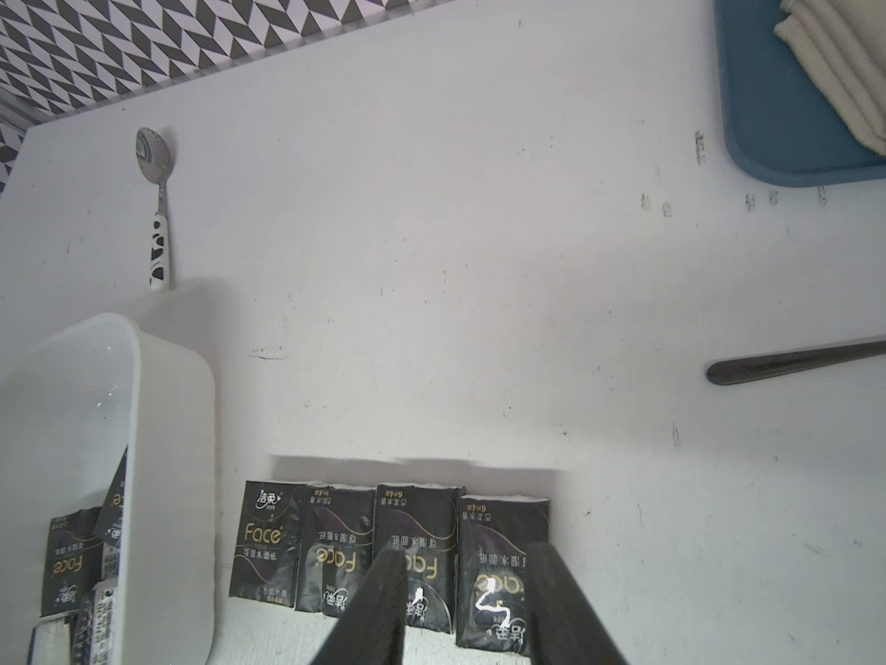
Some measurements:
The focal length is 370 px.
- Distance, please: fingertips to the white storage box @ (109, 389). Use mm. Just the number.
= 360
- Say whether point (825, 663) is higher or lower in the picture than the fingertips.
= lower
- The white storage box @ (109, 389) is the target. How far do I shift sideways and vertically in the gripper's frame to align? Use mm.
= left 282, then down 88
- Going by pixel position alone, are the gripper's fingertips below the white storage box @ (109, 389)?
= yes
